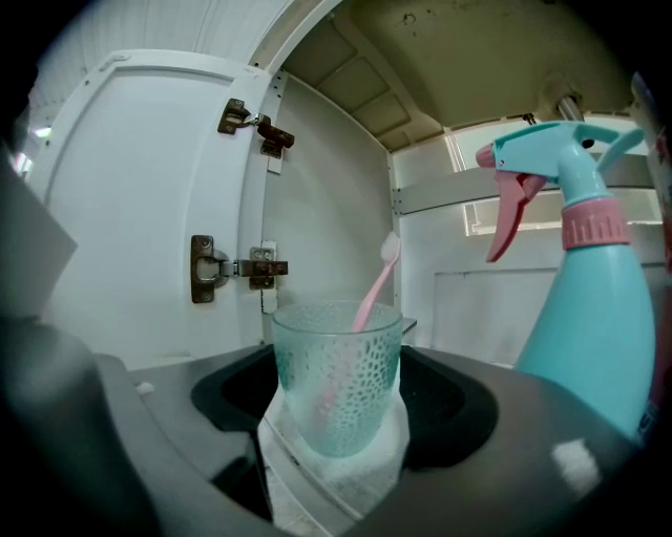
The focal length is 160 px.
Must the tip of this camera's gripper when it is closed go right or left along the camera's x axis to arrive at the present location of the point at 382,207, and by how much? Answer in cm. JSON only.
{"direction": "right", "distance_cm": 13.5}

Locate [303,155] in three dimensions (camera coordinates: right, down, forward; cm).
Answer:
(-5.5, -18.9, 23.2)

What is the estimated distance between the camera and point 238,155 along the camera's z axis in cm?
13.8

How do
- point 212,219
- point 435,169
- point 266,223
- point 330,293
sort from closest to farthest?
point 212,219 → point 266,223 → point 330,293 → point 435,169

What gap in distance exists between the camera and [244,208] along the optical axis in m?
0.168

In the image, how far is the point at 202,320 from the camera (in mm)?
120

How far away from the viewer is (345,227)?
0.995ft

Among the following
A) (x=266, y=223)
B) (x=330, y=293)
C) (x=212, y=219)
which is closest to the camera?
(x=212, y=219)

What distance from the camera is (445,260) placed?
0.400m

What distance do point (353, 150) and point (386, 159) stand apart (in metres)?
0.192

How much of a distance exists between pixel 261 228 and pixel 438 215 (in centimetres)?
45.7

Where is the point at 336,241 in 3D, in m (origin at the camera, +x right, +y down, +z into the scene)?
(0.000, -0.047, 0.285)

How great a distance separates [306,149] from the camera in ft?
0.769

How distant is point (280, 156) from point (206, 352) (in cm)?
26.6

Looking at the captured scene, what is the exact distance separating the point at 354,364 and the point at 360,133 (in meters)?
0.509

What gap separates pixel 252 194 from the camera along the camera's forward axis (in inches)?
6.89

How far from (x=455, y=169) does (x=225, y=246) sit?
57.3 cm

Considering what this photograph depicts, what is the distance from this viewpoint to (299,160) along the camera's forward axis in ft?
0.741

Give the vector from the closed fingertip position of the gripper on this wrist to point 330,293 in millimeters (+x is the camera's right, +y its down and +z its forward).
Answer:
(-4, -9, 166)

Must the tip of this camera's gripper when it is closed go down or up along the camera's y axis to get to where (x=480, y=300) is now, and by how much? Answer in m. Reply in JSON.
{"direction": "down", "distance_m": 0.036}

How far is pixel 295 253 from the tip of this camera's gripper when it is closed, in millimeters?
149

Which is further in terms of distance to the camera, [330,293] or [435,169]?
[435,169]

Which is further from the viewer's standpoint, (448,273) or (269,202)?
(448,273)

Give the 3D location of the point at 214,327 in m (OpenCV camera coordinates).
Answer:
(-0.119, 0.059, 0.127)

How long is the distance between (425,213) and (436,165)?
166 mm

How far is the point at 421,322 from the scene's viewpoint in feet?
1.455

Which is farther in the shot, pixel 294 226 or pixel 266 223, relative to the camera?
pixel 294 226
